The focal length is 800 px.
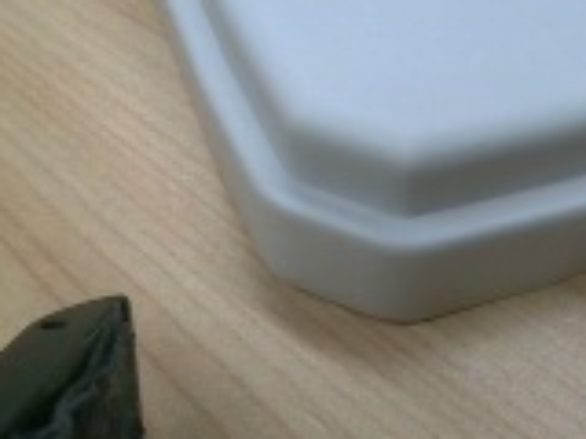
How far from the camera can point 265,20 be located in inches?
4.34

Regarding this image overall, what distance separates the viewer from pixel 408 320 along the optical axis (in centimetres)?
11.5

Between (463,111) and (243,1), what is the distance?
35 mm

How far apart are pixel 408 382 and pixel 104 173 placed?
0.202 feet

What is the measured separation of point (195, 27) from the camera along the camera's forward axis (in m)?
0.125

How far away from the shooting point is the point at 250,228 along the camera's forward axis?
0.116m

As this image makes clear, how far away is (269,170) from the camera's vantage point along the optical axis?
0.108m

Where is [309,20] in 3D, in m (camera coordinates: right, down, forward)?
(0.003, -0.027, 0.110)

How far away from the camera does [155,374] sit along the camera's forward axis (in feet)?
0.382

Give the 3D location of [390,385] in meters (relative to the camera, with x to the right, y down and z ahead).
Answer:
(0.014, 0.024, 0.113)

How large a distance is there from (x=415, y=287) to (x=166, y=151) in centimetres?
5.3

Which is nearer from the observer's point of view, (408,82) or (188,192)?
(408,82)

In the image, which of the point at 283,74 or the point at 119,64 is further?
the point at 119,64

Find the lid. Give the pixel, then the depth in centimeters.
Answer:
[448, 49], 10.5 centimeters

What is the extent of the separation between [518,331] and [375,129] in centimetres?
4.1

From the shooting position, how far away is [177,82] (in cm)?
14.7

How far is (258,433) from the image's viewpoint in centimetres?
11.0

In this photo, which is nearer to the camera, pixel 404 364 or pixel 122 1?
pixel 404 364
